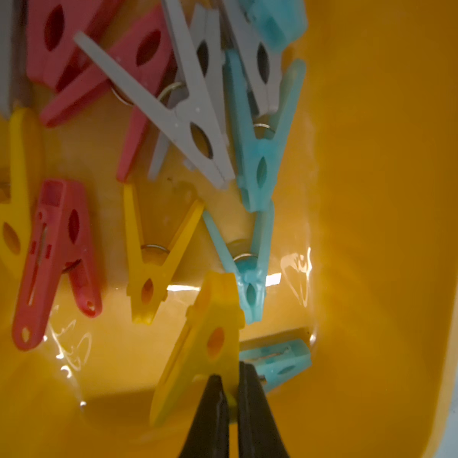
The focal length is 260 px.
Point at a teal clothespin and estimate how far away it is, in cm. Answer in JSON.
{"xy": [258, 153], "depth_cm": 10.0}
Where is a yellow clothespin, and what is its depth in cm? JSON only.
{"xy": [205, 353], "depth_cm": 8.1}
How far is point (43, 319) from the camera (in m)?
0.094
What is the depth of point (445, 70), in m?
0.065
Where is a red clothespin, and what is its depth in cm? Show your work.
Location: (60, 247)
Edge pixels: (26, 261), (97, 275)
Size in pixels = sqrt((97 - 26)**2 + (275 - 261)**2) = 72 px
True size ~ 2.7 cm
Depth = focal length * true size / size in pixels = 260 * 2.7 / 72 = 9.8 cm
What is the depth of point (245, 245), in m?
0.128
